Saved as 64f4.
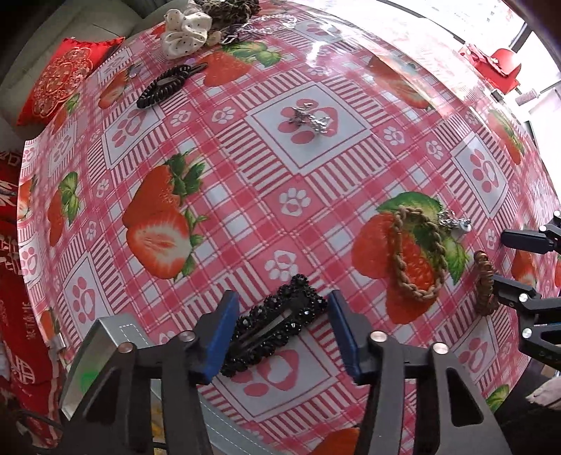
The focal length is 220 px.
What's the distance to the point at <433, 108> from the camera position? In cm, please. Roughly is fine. 14 centimetres
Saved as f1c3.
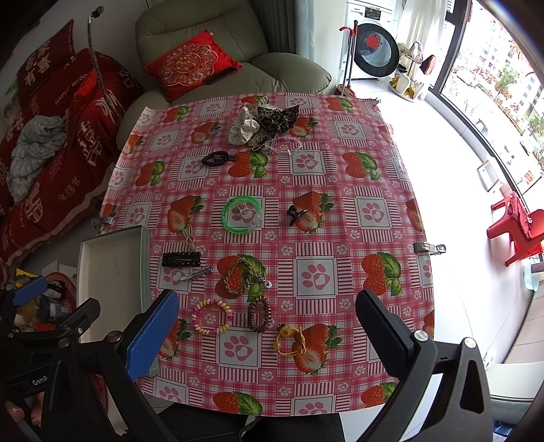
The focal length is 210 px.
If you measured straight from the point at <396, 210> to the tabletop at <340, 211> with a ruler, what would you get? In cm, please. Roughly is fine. 13 centimetres
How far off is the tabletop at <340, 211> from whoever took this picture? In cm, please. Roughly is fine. 38 centimetres
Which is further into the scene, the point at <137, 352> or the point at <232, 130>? the point at <232, 130>
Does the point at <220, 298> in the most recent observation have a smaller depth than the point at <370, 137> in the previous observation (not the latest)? no
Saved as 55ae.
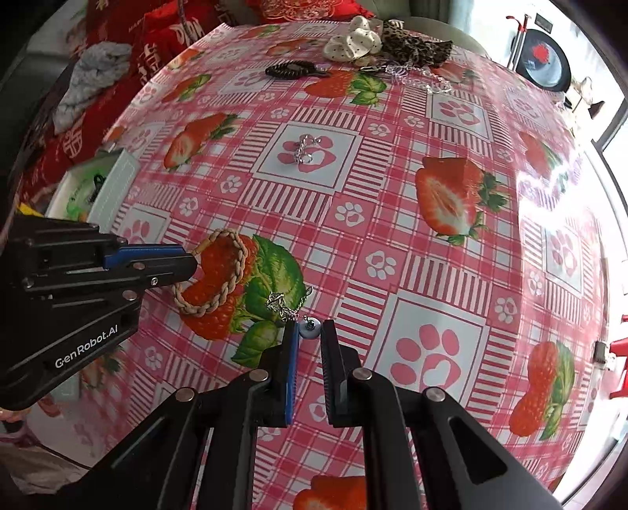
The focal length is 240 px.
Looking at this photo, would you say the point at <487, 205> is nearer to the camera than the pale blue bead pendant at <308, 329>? no
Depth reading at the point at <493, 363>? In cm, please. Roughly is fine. 11 centimetres
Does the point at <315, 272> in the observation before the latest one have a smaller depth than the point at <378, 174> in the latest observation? no
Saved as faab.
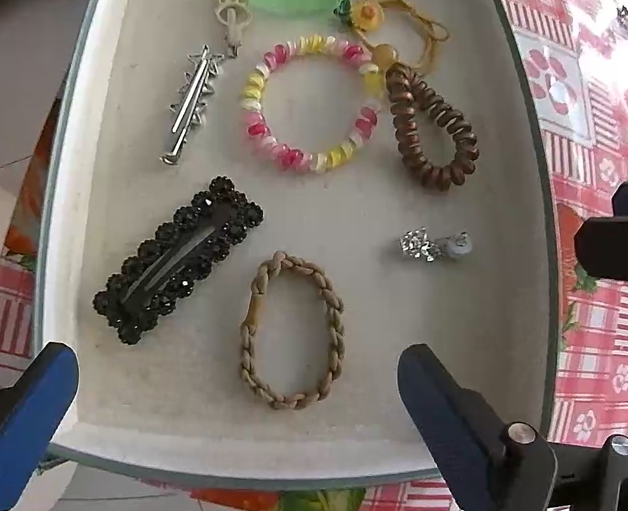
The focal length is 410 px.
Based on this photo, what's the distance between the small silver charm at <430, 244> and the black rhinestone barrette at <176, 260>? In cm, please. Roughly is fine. 11 centimetres
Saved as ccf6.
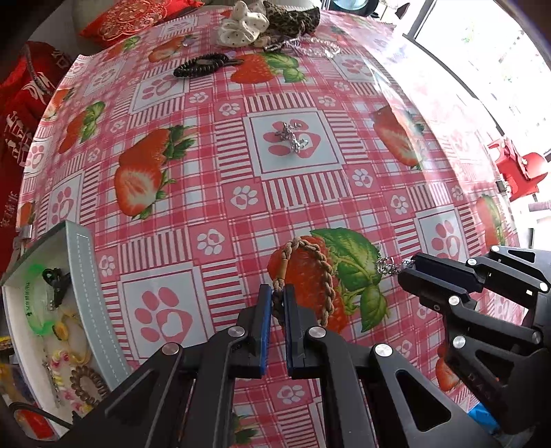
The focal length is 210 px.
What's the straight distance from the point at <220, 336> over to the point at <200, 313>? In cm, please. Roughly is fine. 7 centimetres
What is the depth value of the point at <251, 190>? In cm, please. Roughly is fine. 15 centimetres
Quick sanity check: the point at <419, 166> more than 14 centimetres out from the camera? yes
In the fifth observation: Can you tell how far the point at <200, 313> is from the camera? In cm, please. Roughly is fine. 13 centimetres
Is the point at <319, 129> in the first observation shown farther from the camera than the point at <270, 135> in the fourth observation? no
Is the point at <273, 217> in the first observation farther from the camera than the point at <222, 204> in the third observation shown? no
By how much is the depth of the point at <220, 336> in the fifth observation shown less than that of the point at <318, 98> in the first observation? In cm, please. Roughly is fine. 7 centimetres
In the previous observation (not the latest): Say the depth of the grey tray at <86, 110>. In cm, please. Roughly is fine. 15 centimetres
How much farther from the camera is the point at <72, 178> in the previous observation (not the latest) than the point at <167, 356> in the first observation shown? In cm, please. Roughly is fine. 9 centimetres
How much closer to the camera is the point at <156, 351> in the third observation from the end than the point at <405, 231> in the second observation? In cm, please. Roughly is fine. 21 centimetres
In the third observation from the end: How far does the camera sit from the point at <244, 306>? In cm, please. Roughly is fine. 15 centimetres
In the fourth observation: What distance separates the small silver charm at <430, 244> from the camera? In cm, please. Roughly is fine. 18 centimetres
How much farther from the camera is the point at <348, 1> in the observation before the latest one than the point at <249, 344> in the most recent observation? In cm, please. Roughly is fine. 11 centimetres
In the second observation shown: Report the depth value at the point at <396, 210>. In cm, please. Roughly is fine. 38 centimetres
